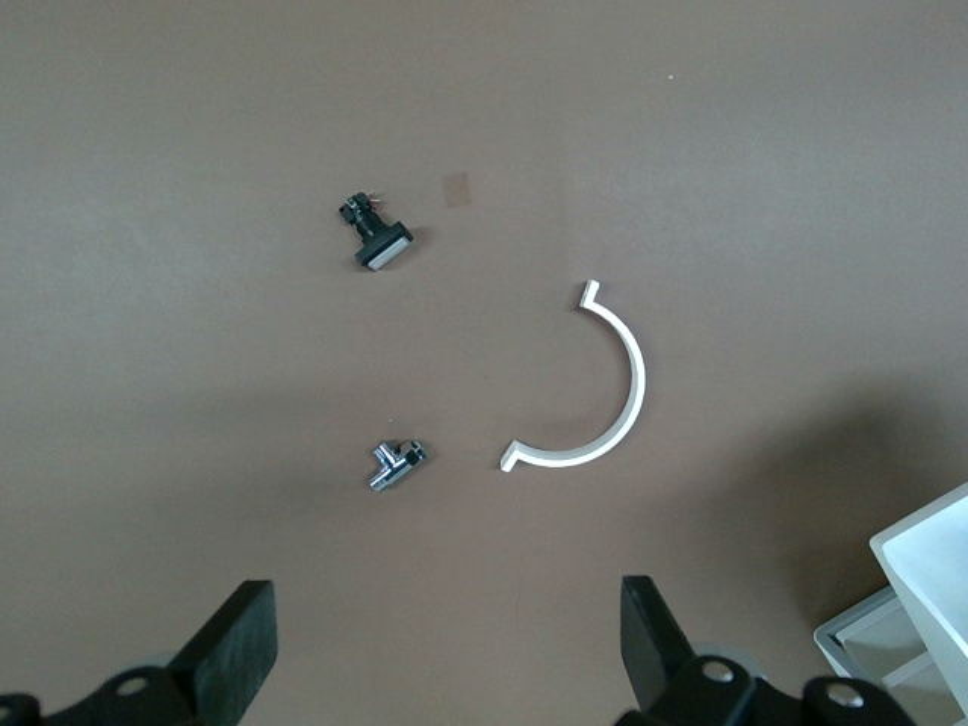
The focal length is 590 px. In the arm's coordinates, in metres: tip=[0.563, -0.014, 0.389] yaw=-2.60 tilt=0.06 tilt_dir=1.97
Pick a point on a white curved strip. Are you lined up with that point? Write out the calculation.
White curved strip: pixel (519, 452)
Spot straight below the gripper: (481, 373)
Offset right in the picture ≈ 0.035 m
Offset up in the picture ≈ -0.074 m
Picture right, in the arm's axes = (cos(yaw), sin(yaw)) = (cos(-2.60), sin(-2.60)) = (-0.857, -0.516)
Picture up, in the arm's axes = (-sin(yaw), cos(yaw)) = (0.516, -0.857)
Move = offset right × picture right + offset up × picture up = 0.035 × (-0.857, -0.516) + (-0.074) × (0.516, -0.857) = (-0.068, 0.045) m
Target = tip + move = (0.563, -0.014) + (-0.068, 0.045) = (0.495, 0.031) m
Length of the move = √((-0.068)² + 0.045²) = 0.082 m
Lined up (within 0.02 m)? 0.082 ≥ 0.02, so no
